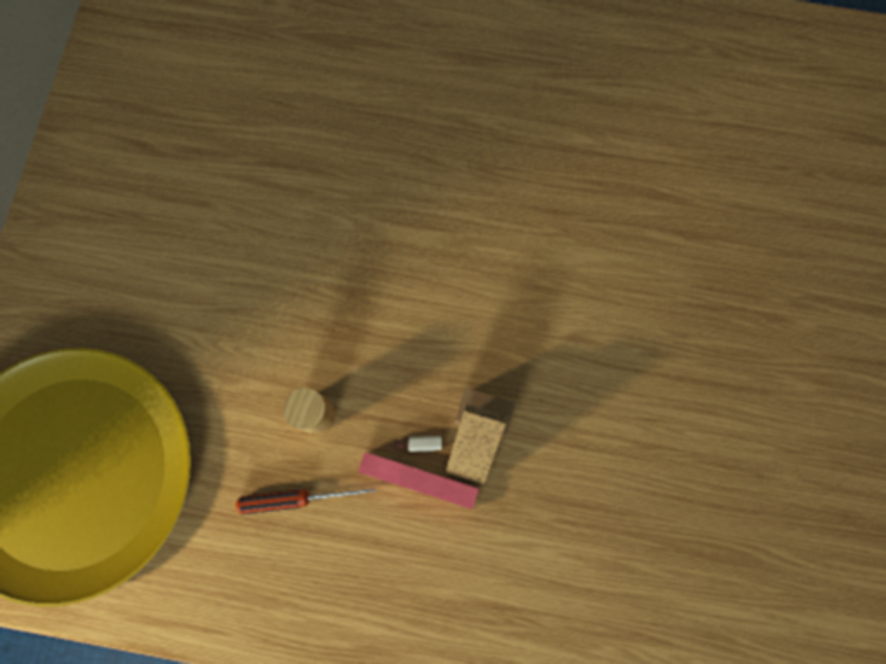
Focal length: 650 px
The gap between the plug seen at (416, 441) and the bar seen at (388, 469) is 1.3 cm.
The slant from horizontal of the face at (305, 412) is 0°.
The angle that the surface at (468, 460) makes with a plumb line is 42°.
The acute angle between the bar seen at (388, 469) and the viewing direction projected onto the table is 72°.
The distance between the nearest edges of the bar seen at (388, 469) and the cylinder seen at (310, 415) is 4.9 cm.
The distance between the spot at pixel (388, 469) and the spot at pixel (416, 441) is 4.2 cm.
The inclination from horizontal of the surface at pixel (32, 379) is 24°.
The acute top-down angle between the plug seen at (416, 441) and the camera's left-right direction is 3°.
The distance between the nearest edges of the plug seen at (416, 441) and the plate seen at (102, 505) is 21.9 cm.
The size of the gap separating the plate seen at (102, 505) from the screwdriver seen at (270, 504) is 5.2 cm.
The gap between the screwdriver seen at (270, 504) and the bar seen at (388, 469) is 1.1 cm.
